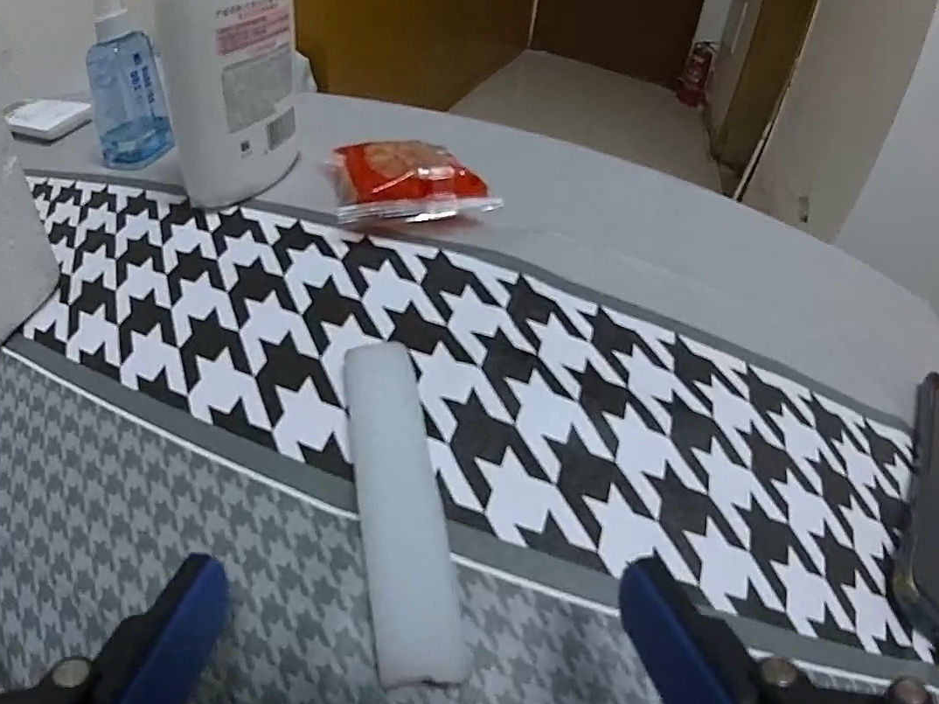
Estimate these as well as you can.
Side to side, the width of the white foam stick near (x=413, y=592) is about 0.022 metres.
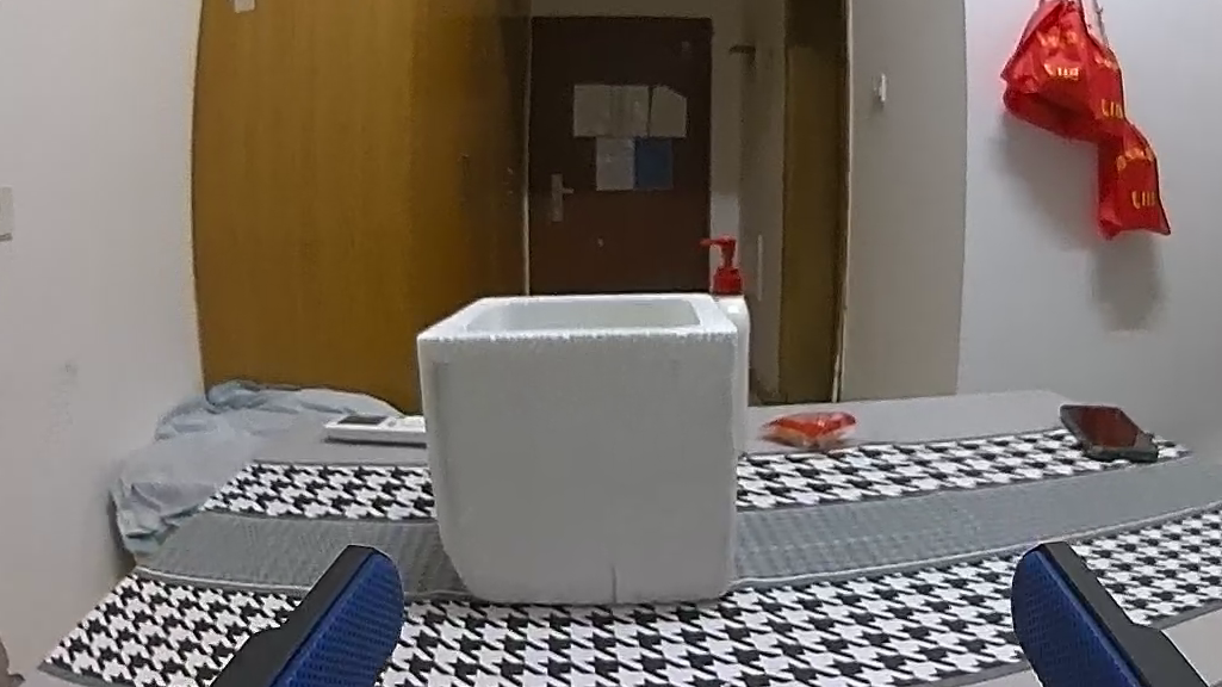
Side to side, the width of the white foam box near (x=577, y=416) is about 0.170 metres.
